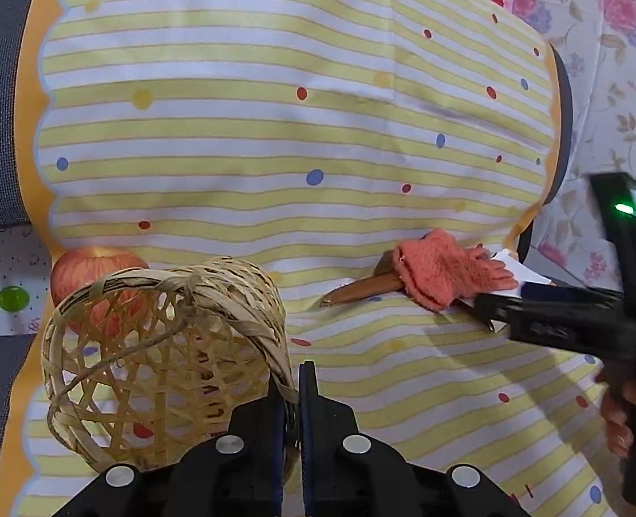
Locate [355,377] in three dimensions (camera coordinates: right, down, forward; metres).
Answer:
(0.026, 0.078, 0.224)

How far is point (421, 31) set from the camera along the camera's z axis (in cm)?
27.0

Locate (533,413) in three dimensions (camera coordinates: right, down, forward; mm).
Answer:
(165, 111, 210)

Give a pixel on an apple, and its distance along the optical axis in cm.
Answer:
(87, 264), 20.8 cm

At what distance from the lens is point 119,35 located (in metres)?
0.177

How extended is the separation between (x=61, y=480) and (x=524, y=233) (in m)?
0.578

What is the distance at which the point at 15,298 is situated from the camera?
1.123ft

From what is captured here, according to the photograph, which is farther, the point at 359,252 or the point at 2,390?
the point at 359,252

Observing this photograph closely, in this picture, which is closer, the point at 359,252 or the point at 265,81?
the point at 265,81

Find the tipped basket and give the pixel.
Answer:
[161,367]

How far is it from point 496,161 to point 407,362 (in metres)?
0.262

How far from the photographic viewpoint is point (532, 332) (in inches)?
6.87

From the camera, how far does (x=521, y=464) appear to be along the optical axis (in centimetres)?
16.6

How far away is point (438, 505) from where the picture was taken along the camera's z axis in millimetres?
57

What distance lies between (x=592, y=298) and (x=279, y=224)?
0.260m

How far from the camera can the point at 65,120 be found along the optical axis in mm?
183

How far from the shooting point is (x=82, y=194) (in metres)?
0.211

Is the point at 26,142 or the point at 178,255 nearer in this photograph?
the point at 26,142

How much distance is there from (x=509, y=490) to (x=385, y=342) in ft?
0.465
